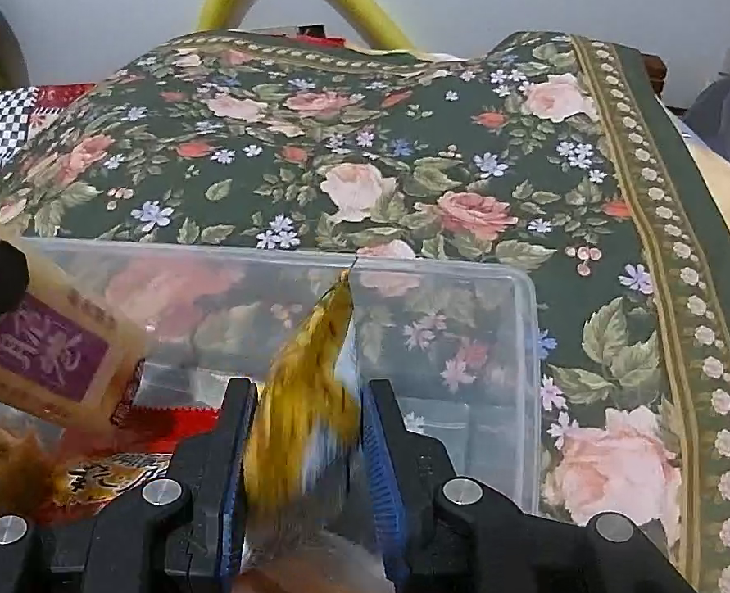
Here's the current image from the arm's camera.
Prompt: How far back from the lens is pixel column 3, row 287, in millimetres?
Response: About 99 millimetres

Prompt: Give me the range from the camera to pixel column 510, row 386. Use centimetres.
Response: About 12.2 centimetres

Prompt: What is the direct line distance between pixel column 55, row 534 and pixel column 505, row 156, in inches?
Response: About 12.6 inches

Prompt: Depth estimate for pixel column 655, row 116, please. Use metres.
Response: About 0.310 metres

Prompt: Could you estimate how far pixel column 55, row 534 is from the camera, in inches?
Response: About 2.5 inches

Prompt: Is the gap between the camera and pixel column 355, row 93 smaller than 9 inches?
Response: No

